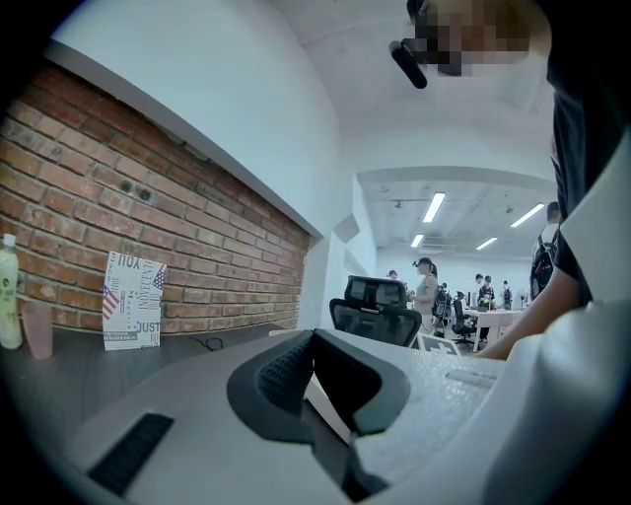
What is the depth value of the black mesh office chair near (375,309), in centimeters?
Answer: 71.5
